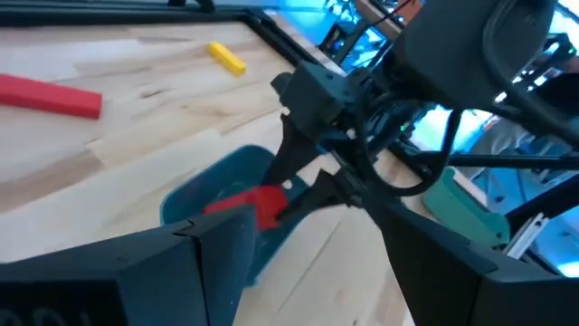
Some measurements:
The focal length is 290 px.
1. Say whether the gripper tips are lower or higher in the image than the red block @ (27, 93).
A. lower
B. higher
A. lower
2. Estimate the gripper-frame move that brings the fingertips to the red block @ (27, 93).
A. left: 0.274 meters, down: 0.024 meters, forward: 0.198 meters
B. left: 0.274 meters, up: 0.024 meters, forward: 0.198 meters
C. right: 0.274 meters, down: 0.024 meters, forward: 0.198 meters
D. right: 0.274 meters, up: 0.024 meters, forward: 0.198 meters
B. left: 0.274 meters, up: 0.024 meters, forward: 0.198 meters
